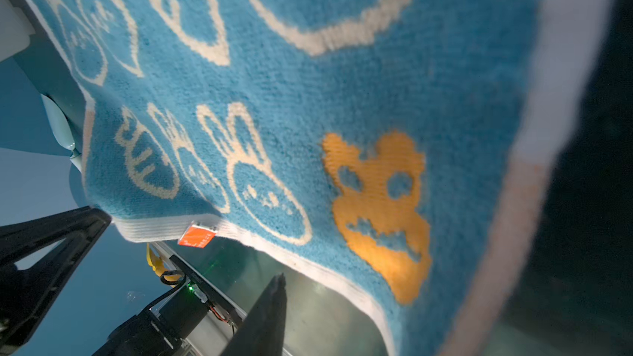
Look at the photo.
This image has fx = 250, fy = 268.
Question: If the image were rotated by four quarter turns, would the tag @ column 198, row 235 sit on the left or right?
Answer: left

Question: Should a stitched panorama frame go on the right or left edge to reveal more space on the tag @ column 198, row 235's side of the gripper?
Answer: left

